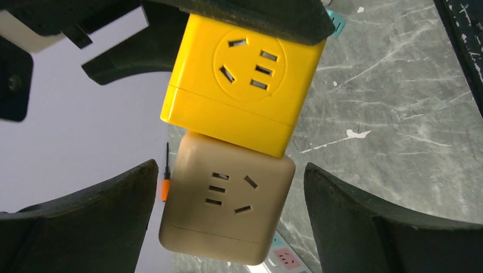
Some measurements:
[request] How far is the yellow socket cube at pixel [244, 71] laterally from where the fingertips are?
[reply] 0.3 inches to the right.
[request] Determine whether the beige plug cube at pixel [232, 181] is within 0.8 inches of the end-effector fingertips.
A) No B) Yes
[reply] A
